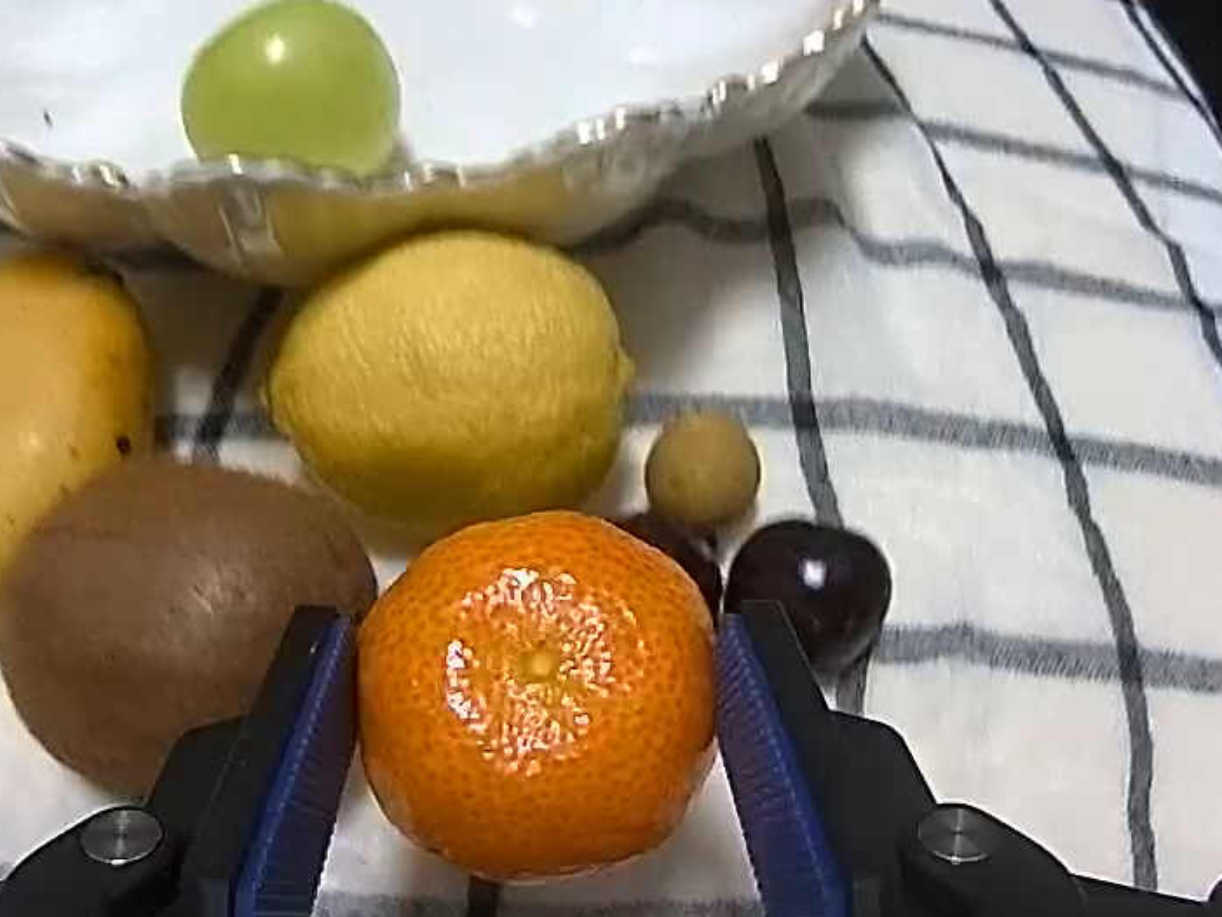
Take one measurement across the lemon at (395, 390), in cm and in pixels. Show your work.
True span ~ 6.2 cm
Edges: (273, 415), (620, 346)
Apparent span = sqrt((620 - 273)**2 + (415 - 346)**2) = 354 px
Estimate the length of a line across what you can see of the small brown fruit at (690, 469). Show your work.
True span ~ 2.2 cm
Edges: (645, 469), (760, 469)
Apparent span = 760 - 645 = 115 px
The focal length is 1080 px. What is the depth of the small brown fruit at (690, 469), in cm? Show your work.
Distance = focal length * true span / apparent span = 1080 * 2.2 / 115 = 20.7 cm
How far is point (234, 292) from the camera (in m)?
0.24
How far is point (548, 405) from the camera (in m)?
0.17
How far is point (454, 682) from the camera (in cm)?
11.3
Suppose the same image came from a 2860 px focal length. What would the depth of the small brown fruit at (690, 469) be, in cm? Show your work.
Distance = focal length * true span / apparent span = 2860 * 2.2 / 115 = 54.7 cm
